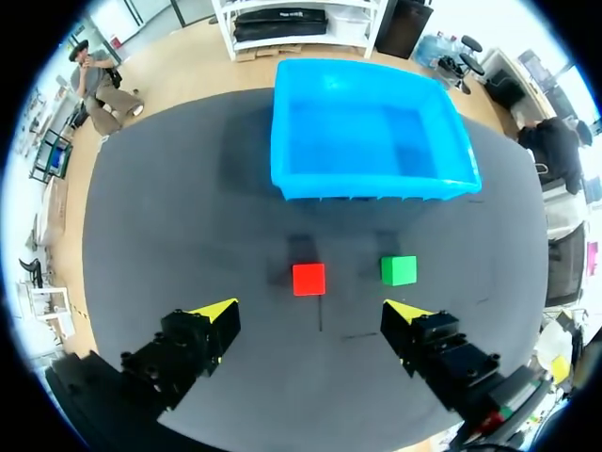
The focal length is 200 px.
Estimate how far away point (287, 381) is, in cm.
19.1
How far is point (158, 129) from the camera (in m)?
0.223
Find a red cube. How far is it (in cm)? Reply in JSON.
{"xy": [309, 279], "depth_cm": 18.1}
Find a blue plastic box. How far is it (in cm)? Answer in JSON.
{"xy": [369, 132], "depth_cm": 23.1}
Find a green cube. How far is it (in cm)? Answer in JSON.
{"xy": [397, 269], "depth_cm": 18.5}
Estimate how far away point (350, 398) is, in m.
0.189
